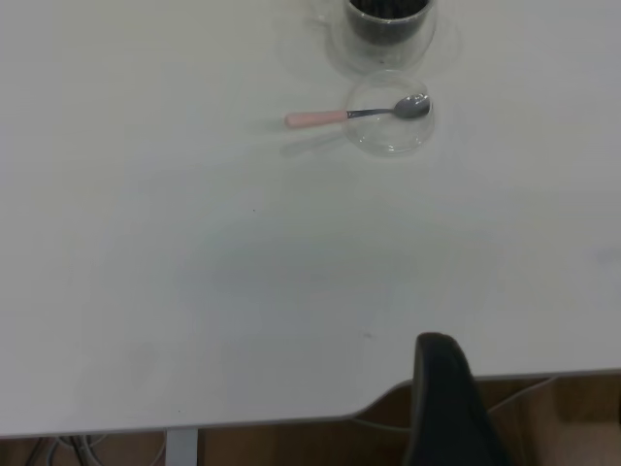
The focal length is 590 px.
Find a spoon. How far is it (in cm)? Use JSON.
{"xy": [414, 106], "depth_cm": 55.8}
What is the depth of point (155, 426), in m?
0.443
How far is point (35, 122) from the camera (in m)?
0.552
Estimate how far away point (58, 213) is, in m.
0.514
